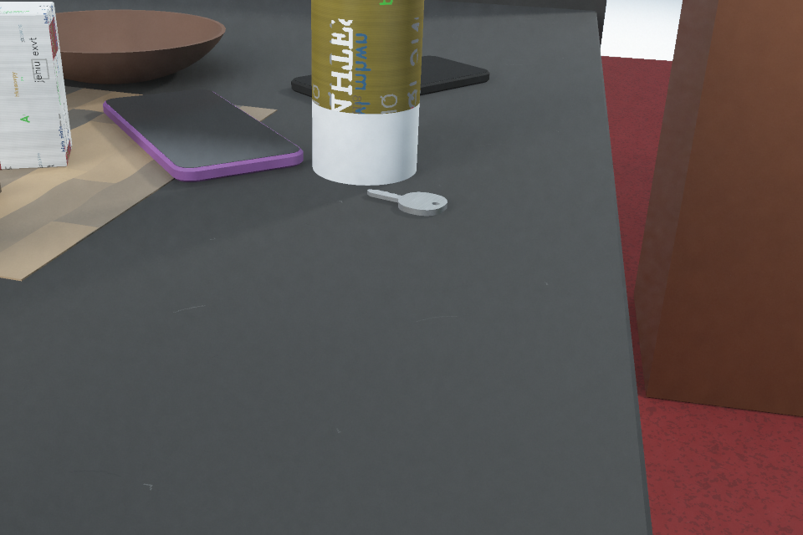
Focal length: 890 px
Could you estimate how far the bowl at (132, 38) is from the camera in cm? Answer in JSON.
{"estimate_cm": 74.8}

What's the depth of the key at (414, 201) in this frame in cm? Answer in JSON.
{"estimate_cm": 46.1}

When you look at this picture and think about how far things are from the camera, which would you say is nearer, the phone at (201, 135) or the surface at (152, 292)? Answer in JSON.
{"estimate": "surface at (152, 292)"}

